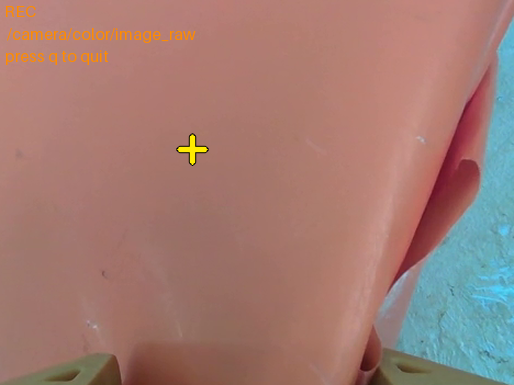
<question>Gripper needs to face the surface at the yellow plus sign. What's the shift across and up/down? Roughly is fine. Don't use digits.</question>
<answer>One centimetre left, then four centimetres up</answer>
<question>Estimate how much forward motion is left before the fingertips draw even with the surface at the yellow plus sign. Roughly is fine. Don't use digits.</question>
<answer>Two centimetres</answer>
